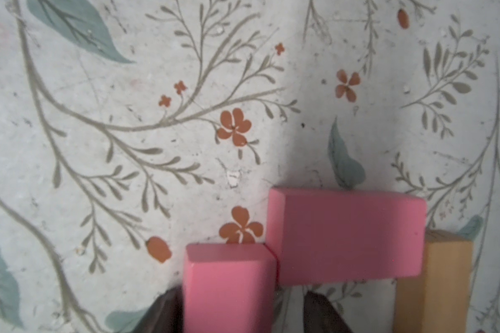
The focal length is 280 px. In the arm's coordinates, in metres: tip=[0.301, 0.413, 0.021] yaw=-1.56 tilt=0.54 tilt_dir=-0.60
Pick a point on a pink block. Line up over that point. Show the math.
Pink block: at (226, 316)
Where the gripper would land: (246, 309)
Error right in the picture ≈ -0.009 m
Error up in the picture ≈ 0.004 m
Picture right, in the arm's axes = (cos(yaw), sin(yaw)) = (cos(-1.56), sin(-1.56)) = (0.011, -1.000)
Picture up, in the arm's axes = (-sin(yaw), cos(yaw)) = (1.000, 0.011)
Move = error right × picture right + error up × picture up = -0.009 × (0.011, -1.000) + 0.004 × (1.000, 0.011) = (0.004, 0.009) m
Goal = tip + move = (0.301, 0.413) + (0.004, 0.009) = (0.305, 0.422) m
Distance to move = √(0.004² + 0.009²) = 0.010 m
Lined up before the move (within 0.02 m)? 0.010 < 0.02, so yes
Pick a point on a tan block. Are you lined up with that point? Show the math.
Tan block: at (434, 316)
Where the gripper would land: (246, 309)
Error right in the picture ≈ 0.079 m
Error up in the picture ≈ -0.013 m
Picture right, in the arm's axes = (cos(yaw), sin(yaw)) = (cos(-1.56), sin(-1.56)) = (0.011, -1.000)
Picture up, in the arm's axes = (-sin(yaw), cos(yaw)) = (1.000, 0.011)
Move = error right × picture right + error up × picture up = 0.079 × (0.011, -1.000) + (-0.013) × (1.000, 0.011) = (-0.012, -0.079) m
Goal = tip + move = (0.301, 0.413) + (-0.012, -0.079) = (0.289, 0.334) m
Distance to move = √((-0.012)² + (-0.079)²) = 0.080 m
Lined up (within 0.02 m)? 0.080 ≥ 0.02, so no
